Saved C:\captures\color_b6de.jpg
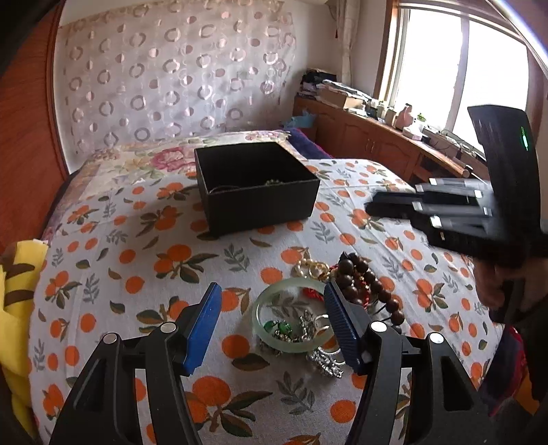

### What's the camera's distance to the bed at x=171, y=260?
19.6 centimeters from the camera.

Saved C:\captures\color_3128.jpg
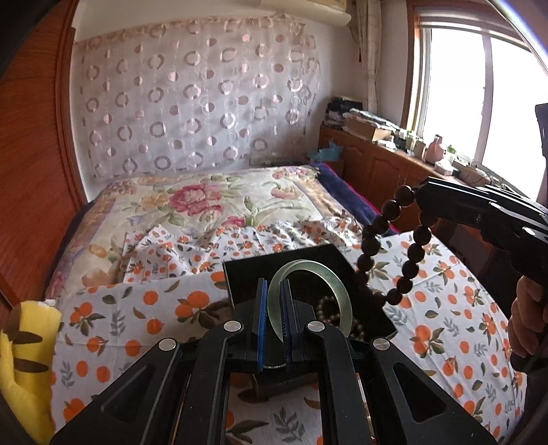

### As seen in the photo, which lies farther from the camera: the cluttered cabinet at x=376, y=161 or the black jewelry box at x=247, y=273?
The cluttered cabinet.

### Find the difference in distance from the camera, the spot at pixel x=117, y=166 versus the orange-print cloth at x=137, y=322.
It's 130.8 centimeters deeper.

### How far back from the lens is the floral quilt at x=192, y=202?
Roughly 94.6 centimeters.

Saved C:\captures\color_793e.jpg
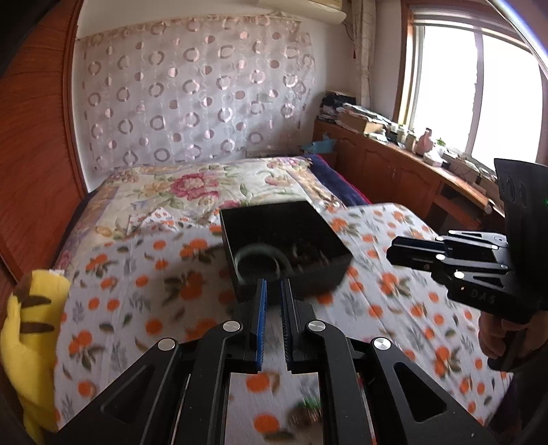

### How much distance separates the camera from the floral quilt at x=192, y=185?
103.3 centimeters or so.

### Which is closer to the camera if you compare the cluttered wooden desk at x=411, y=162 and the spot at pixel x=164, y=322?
The spot at pixel x=164, y=322, it seems.

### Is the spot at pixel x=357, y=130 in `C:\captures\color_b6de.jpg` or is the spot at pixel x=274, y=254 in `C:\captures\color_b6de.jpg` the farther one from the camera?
The spot at pixel x=357, y=130 in `C:\captures\color_b6de.jpg` is deeper.

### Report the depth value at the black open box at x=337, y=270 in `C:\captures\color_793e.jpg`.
It's 21.8 centimeters away.

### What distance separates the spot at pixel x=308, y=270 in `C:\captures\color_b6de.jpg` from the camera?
Somewhere near 20.6 centimeters.

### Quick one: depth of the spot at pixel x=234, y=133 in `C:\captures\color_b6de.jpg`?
The spot at pixel x=234, y=133 in `C:\captures\color_b6de.jpg` sits about 126.0 centimeters away.

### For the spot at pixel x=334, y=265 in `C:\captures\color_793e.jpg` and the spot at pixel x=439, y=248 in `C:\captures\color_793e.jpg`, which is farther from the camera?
The spot at pixel x=334, y=265 in `C:\captures\color_793e.jpg`, by depth.

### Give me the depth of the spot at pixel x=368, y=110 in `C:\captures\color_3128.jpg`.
Approximately 164.0 centimeters.

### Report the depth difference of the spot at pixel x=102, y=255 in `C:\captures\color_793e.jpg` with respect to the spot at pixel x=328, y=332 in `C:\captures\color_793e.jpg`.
Something like 17.9 centimeters.

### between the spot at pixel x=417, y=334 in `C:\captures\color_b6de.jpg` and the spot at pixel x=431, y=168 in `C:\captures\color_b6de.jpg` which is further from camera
The spot at pixel x=431, y=168 in `C:\captures\color_b6de.jpg` is more distant.

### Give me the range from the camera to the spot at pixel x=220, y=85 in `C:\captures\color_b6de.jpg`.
I'd say 158.4 centimeters.

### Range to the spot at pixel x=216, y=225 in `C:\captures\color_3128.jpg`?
Somewhere near 81.1 centimeters.

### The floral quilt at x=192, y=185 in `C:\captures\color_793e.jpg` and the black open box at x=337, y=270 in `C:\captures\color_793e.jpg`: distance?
About 99.9 centimeters, straight-line.

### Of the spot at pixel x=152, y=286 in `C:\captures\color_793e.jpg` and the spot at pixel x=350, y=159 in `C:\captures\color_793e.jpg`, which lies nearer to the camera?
The spot at pixel x=152, y=286 in `C:\captures\color_793e.jpg` is in front.

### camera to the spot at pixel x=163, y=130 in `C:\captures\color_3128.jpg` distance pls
The depth is 151.0 centimeters.

